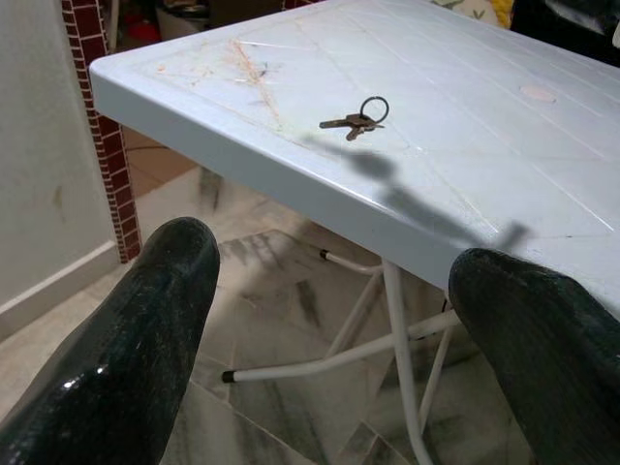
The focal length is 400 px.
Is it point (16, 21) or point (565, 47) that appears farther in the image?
point (565, 47)

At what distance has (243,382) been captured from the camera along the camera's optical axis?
89.9 centimetres

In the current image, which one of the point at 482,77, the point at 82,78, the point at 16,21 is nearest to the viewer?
the point at 482,77

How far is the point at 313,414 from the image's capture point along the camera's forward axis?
87.8 centimetres

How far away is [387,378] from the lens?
3.171 ft

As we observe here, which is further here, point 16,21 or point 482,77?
point 16,21

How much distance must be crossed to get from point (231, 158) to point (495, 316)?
262 millimetres

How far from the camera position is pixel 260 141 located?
304mm

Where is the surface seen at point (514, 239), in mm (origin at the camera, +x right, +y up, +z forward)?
(139, -6, 267)

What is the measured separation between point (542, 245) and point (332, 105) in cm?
21.8

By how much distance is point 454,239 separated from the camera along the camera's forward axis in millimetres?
255

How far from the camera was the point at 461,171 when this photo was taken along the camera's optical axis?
325 mm

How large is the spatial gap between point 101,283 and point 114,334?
3.589 ft

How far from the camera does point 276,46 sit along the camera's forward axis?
46.7 centimetres

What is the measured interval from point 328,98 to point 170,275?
0.343 meters

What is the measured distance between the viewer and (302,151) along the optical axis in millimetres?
305

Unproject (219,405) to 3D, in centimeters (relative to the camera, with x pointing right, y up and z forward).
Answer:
(-20.2, -38.2, 86.0)

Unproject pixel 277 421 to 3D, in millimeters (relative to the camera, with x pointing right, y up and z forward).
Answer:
(-74, -416, 856)

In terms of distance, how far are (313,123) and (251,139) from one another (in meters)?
0.064

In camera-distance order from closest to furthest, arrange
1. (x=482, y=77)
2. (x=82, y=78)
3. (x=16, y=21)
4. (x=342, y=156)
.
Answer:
(x=342, y=156)
(x=482, y=77)
(x=16, y=21)
(x=82, y=78)

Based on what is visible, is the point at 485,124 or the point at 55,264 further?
the point at 55,264

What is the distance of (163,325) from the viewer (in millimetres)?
66

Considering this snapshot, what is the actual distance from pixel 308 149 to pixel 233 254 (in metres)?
0.896
